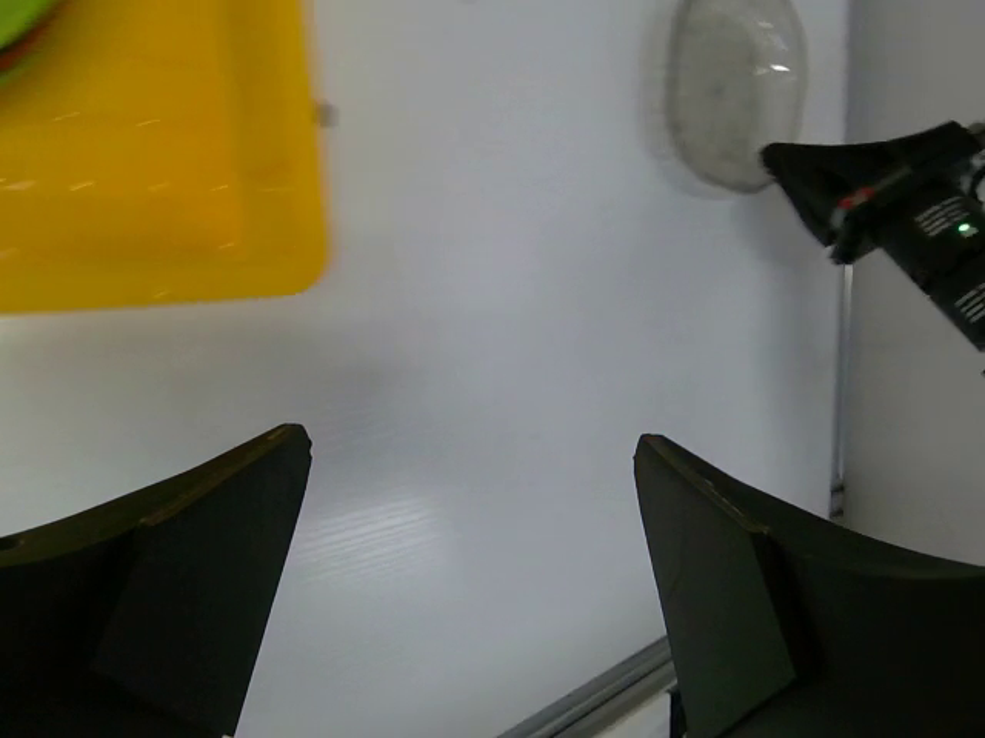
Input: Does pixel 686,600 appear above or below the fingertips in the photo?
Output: Below.
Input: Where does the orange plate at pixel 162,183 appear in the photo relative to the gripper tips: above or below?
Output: Above.
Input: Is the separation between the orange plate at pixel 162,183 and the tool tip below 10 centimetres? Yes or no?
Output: No.
